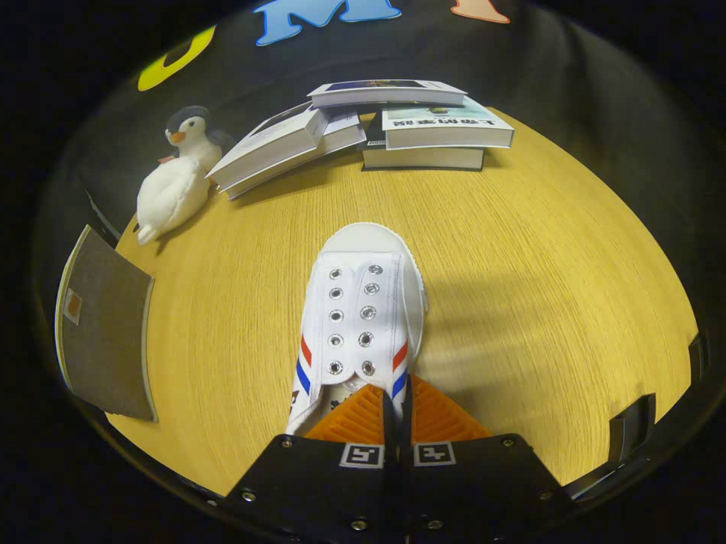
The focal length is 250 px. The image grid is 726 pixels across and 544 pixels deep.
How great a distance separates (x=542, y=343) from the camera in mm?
146

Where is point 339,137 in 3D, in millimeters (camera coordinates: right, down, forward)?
(-39, -213, 295)

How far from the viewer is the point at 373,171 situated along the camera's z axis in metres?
0.319

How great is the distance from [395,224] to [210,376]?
0.272 m

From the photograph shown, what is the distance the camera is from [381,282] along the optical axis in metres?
0.154

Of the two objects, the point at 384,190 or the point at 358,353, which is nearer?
the point at 358,353

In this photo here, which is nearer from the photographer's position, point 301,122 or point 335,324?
point 335,324

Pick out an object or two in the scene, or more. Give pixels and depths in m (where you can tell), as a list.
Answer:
- storage box (105,325)
- plush penguin (176,182)
- wooden table (527,249): 0.194 m
- white canvas shoe (361,302): 0.150 m

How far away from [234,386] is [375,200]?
275 mm

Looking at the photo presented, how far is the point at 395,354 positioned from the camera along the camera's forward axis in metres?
0.131

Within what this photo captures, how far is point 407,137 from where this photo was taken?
253 millimetres

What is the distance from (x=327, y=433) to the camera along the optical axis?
8.4 cm

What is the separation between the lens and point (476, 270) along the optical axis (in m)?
0.198

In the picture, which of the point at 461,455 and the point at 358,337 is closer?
the point at 461,455

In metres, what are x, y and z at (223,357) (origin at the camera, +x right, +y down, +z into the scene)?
(-0.148, 0.097, 0.213)

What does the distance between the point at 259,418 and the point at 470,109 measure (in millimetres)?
492

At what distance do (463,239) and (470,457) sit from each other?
20.7 centimetres

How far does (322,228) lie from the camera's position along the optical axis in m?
0.274
